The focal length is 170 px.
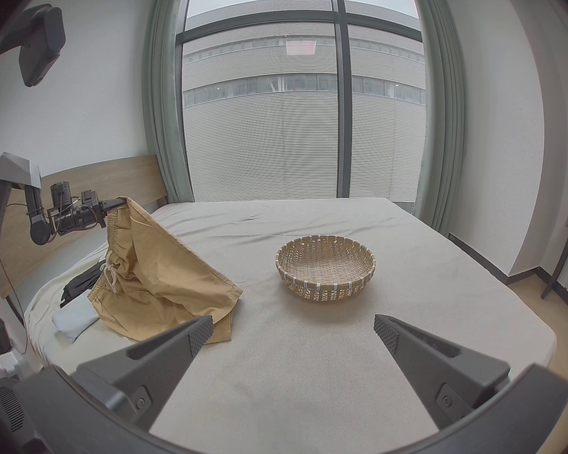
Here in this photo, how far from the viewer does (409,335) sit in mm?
59

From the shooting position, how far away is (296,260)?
56.7 cm

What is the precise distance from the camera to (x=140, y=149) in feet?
3.952

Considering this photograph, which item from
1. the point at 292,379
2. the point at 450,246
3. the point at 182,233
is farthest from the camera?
the point at 182,233

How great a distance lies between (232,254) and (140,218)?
13.67 inches

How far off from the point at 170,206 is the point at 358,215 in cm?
150.1

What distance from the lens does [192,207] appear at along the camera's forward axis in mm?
1314

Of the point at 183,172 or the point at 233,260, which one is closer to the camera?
the point at 233,260

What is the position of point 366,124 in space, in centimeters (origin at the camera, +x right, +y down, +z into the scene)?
(64.4, -81.4, 117.4)

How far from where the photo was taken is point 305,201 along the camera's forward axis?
4.239 ft

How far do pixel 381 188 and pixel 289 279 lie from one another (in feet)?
4.390

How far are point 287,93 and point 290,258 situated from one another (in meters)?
1.358

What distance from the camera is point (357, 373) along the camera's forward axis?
9.21 inches

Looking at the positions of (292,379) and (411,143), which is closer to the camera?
(292,379)

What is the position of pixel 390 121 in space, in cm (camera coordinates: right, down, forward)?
(85.1, -86.0, 113.5)

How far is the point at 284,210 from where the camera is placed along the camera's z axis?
1.131 m

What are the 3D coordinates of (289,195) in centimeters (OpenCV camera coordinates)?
(5.0, -27.8, 153.7)

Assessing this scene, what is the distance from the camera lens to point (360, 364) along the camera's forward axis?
0.248 m

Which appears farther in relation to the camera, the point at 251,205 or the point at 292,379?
the point at 251,205

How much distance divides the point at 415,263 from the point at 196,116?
184.9cm

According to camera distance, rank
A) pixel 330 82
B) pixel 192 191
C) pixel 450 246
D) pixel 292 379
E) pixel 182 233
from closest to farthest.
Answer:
pixel 292 379, pixel 450 246, pixel 182 233, pixel 330 82, pixel 192 191

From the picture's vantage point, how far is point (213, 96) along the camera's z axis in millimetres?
1240

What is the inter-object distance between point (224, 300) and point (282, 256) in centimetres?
21.7
